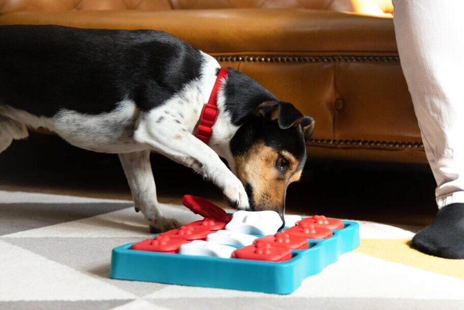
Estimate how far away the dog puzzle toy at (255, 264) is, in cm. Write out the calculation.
Endpoints: (116, 247), (327, 265)
Actual size ≈ 27.5 cm
Size in the image = √((327 − 116)² + (265 − 247)²) = 212 px
Focal length ≈ 1790 px
Depth = focal length × actual size ÷ size in the image = 1790 × 27.5 ÷ 212 = 232.2 cm
